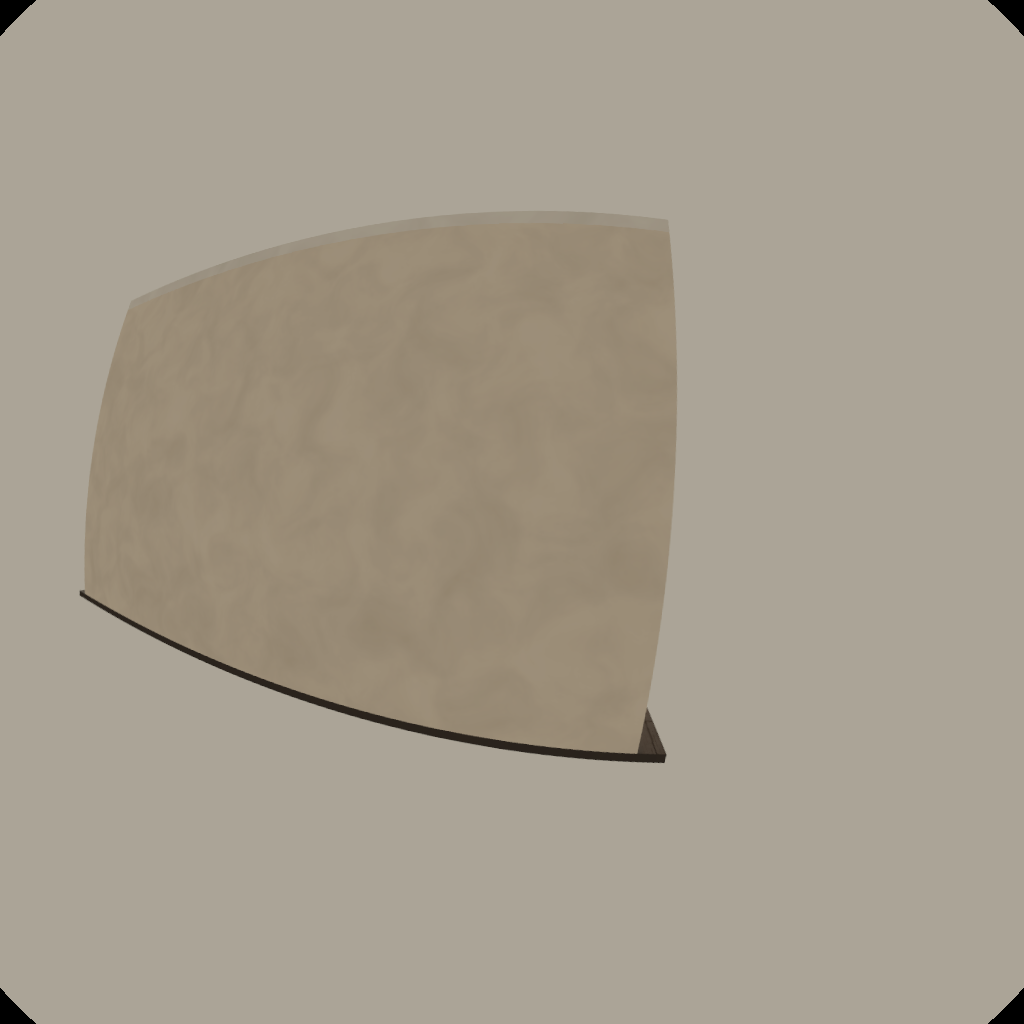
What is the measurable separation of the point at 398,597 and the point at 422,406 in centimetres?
92.6

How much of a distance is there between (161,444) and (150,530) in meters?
0.621

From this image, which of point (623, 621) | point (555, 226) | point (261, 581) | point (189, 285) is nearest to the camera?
point (623, 621)

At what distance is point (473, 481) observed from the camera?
1911 millimetres

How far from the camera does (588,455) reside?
1844mm

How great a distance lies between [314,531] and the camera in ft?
6.623

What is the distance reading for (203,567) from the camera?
7.004ft

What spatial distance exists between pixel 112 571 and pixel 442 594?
2968 millimetres

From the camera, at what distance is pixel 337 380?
204.7 cm

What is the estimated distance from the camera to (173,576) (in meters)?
2.180

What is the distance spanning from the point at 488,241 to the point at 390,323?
0.704 meters

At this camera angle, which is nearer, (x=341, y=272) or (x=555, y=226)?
(x=555, y=226)

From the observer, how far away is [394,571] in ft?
6.378

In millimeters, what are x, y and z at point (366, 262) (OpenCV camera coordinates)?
(-854, -1464, 2074)

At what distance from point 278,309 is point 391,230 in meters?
0.855

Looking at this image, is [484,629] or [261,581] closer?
[484,629]

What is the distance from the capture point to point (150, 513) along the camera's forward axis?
2.246 m

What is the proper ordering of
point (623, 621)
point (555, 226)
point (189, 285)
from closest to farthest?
point (623, 621) → point (555, 226) → point (189, 285)

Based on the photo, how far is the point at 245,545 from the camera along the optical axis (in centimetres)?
208.6

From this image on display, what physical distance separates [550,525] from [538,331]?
93.3 centimetres

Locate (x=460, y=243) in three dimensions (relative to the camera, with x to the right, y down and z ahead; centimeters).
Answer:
(-28.5, -148.5, 199.5)

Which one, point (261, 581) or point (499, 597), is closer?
point (499, 597)

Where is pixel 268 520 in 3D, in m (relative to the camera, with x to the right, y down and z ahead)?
(-1.348, 0.047, 2.067)
